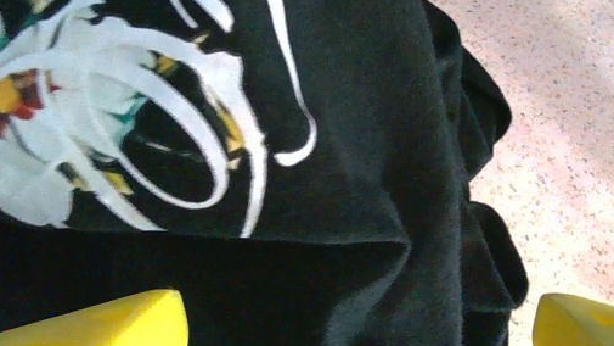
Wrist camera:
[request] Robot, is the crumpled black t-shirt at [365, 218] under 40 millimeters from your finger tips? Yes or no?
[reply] yes
